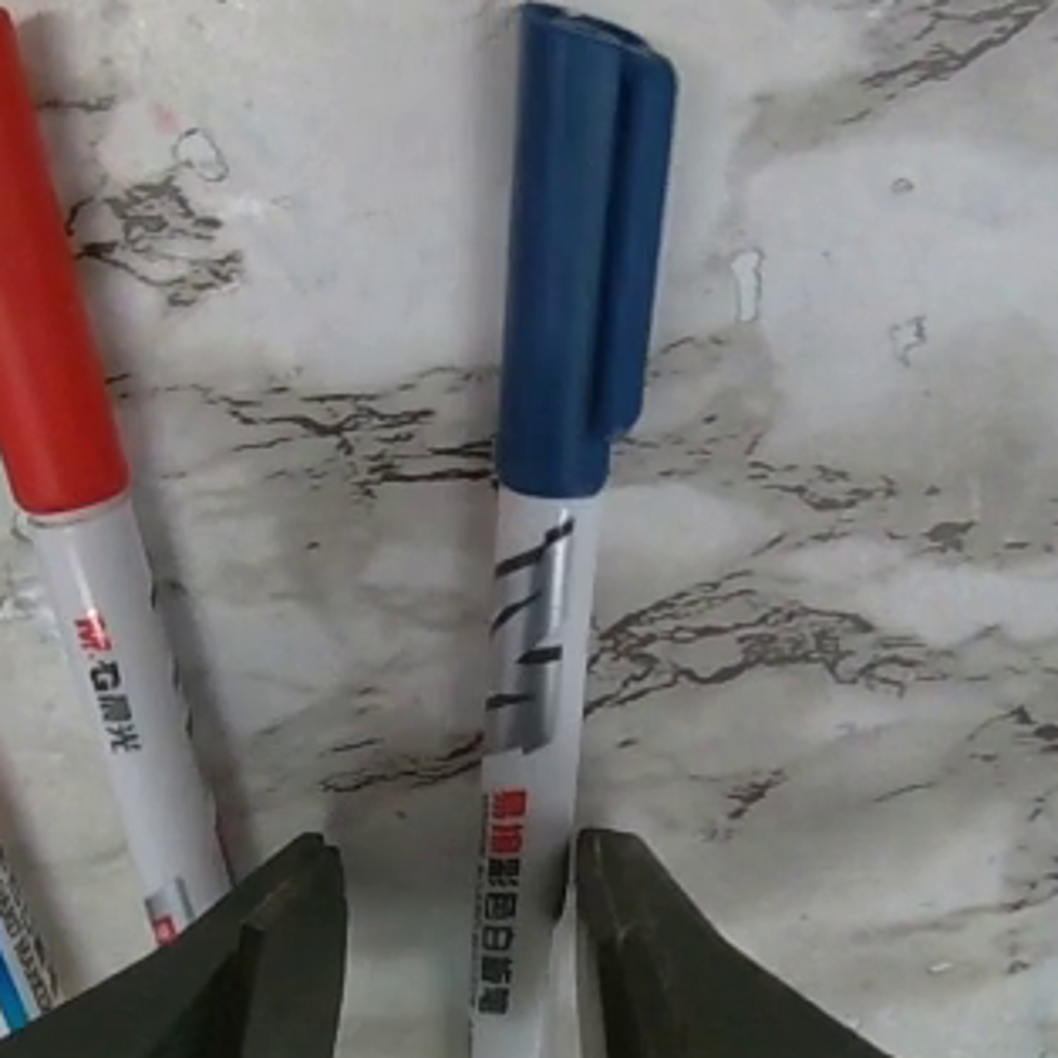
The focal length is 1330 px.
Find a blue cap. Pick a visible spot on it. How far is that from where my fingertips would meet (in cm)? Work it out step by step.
Where the fingertips would meet: pixel (457, 859), depth: about 14.9 cm
Blue cap: pixel (594, 89), depth: about 11.0 cm
Forward = object depth - fingertip depth = 11.0 - 14.9 = -3.9 cm
Right of the fingertips: about 1.3 cm
Down from the fingertips: about -6.9 cm
Total distance = sqrt(forward^2 + right^2 + down^2) = sqrt((-3.9)^2 + 1.3^2 + (-6.9)^2) = 8.0 cm
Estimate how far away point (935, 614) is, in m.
0.14
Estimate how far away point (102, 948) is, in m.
0.16
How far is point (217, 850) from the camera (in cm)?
14.5
